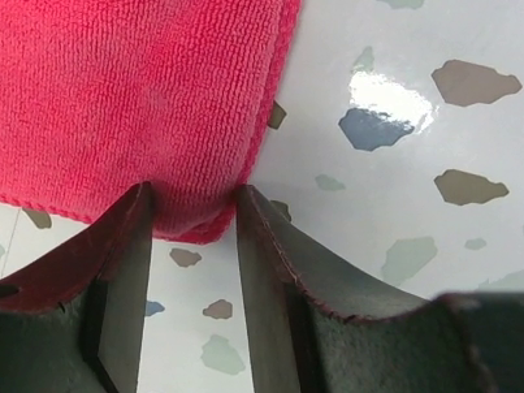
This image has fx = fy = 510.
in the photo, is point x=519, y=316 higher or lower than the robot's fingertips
lower
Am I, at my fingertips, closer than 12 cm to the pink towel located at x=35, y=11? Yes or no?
yes
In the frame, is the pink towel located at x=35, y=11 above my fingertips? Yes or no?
yes
